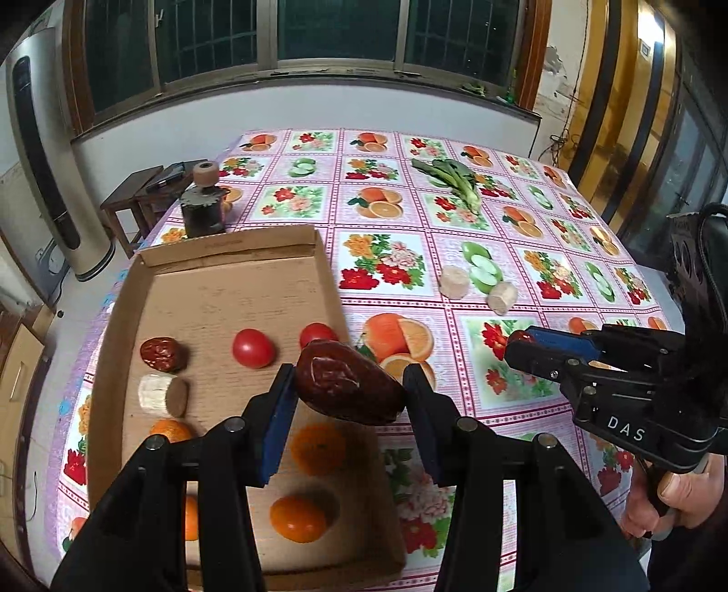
> How far does the camera sit from point (230, 227)? Use cm. Leave out the unit.
34.0
> what is distance of the cardboard tray at pixel (237, 248) to the camera
Use cm. Leave out the unit.
27.2
> I want to know how far point (432, 264) is from the camera. Use cm. Leave out the unit.
30.8
> Give the depth of the green vegetable at pixel (452, 180) relative to the camera. Use cm. Leave out the unit.
42.8
> Can you tell how far the dark red date at pixel (345, 387) is from the camera? Use cm. Leave out the unit.
9.9
